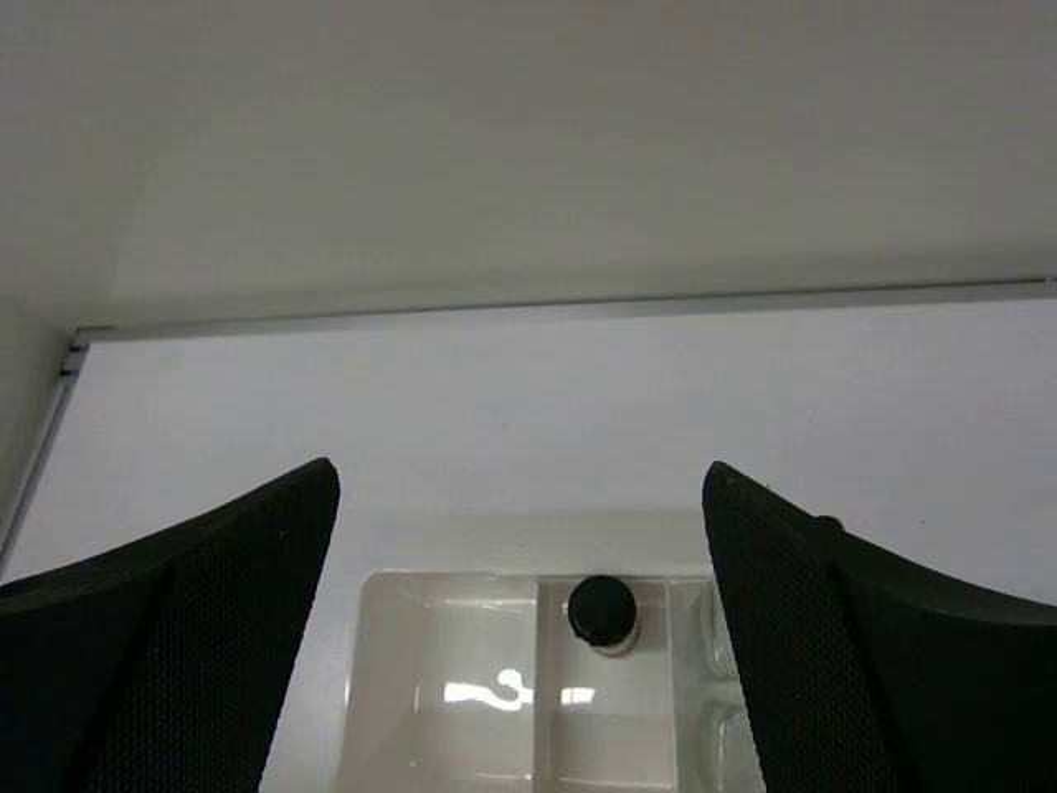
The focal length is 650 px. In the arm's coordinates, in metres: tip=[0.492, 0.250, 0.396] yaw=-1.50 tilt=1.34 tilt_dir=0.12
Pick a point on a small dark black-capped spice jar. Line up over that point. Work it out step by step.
Small dark black-capped spice jar: at (603, 612)
Going straight down, the gripper lands at: (631, 623)
Gap right in the image ≈ -0.017 m
Gap up in the image ≈ 0.007 m
Image right, in the arm's axes = (cos(yaw), sin(yaw)) = (cos(-1.50), sin(-1.50)) = (0.071, -0.997)
Image up, in the arm's axes = (-sin(yaw), cos(yaw)) = (0.997, 0.071)
Move = gap right * image right + gap up * image up = -0.017 * (0.071, -0.997) + 0.007 * (0.997, 0.071) = (0.006, 0.017) m
Goal = tip + move = (0.492, 0.250) + (0.006, 0.017) = (0.498, 0.267) m
Length of the move = sqrt(0.006^2 + 0.017^2) = 0.018 m
Lined up before moving (within 0.02 m)? 0.018 < 0.02, so yes
